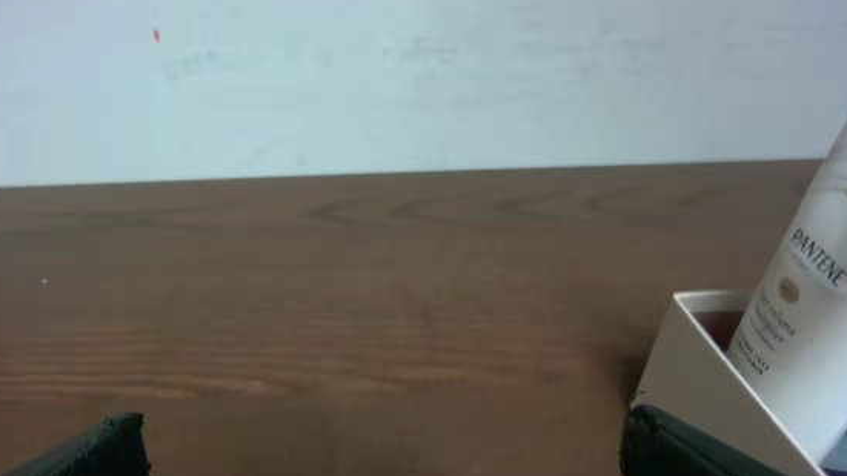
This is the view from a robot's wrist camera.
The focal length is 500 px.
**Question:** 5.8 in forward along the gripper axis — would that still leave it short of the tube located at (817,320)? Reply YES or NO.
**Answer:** NO

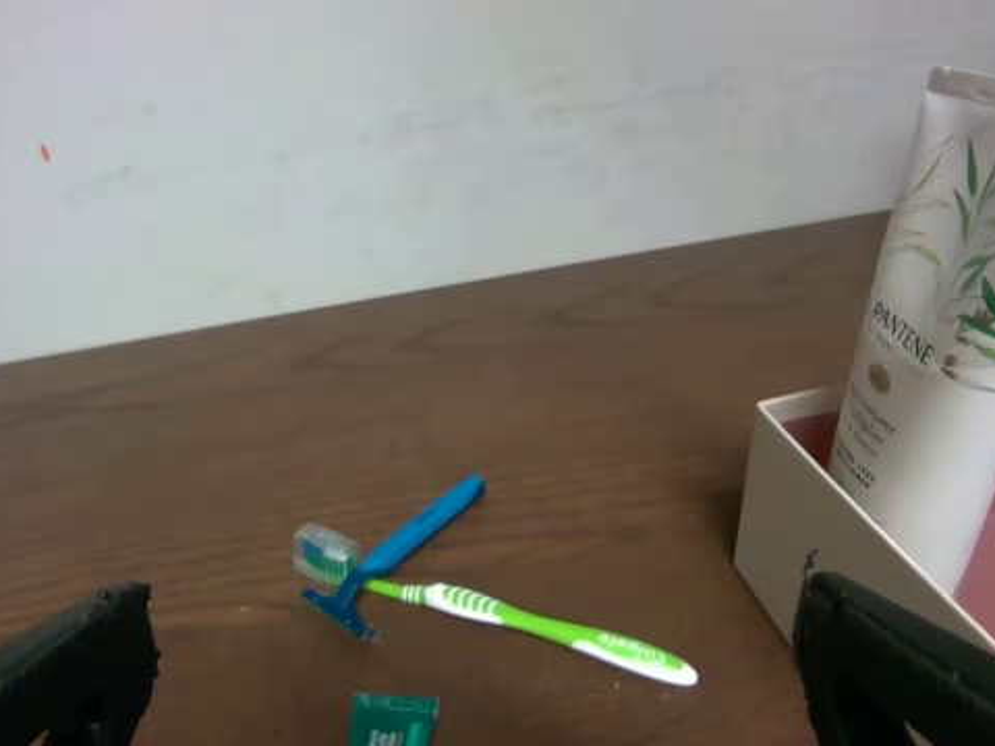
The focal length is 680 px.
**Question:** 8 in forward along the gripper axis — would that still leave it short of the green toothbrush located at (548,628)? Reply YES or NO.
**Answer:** NO

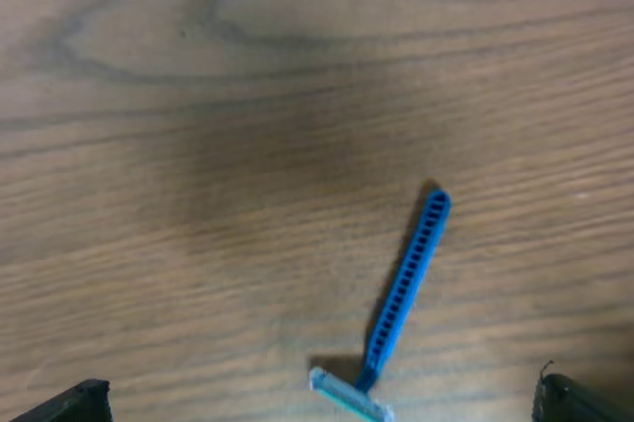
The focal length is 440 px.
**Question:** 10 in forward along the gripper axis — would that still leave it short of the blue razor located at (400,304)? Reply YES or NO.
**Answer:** NO

